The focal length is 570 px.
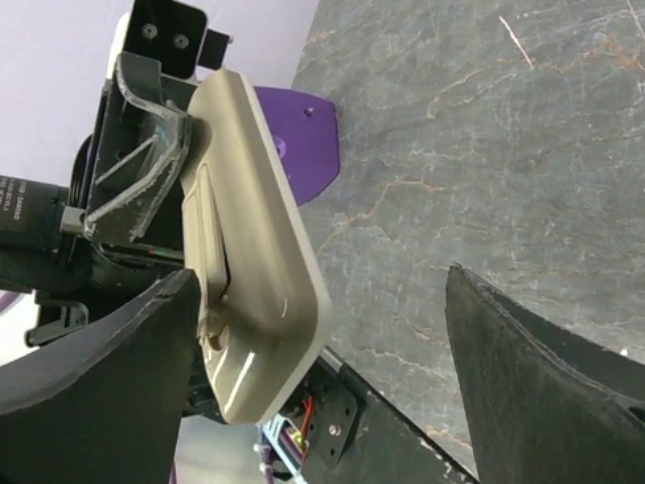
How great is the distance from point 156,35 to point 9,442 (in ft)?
0.951

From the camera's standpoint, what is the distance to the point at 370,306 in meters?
0.529

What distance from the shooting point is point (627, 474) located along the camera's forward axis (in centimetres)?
6.1

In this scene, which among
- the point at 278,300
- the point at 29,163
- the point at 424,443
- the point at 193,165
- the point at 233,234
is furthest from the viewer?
the point at 29,163

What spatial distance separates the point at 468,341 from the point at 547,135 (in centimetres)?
32.0

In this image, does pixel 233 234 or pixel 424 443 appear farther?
pixel 424 443

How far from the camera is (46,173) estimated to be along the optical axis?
0.701 m

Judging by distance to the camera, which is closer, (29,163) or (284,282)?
(284,282)

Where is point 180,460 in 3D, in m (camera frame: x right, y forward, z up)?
(-0.197, 0.806, -0.302)

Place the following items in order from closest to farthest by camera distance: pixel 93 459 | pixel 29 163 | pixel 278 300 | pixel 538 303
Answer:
pixel 93 459, pixel 278 300, pixel 538 303, pixel 29 163

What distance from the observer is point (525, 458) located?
92 millimetres

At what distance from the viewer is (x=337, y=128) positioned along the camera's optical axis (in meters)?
0.637

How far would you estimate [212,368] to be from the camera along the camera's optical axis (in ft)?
0.525

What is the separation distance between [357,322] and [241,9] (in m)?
0.459

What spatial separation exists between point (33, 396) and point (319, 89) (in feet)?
2.145

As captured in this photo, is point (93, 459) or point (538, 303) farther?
point (538, 303)

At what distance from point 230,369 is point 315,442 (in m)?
0.419

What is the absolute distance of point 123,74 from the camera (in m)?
0.267

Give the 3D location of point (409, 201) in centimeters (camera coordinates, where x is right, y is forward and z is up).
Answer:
(7.8, 51.2, 3.7)

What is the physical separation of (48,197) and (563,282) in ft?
1.060

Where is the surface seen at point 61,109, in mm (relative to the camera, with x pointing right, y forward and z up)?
(-317, 687, 162)

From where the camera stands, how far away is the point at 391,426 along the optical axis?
1.549 ft

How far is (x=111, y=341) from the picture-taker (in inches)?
3.78
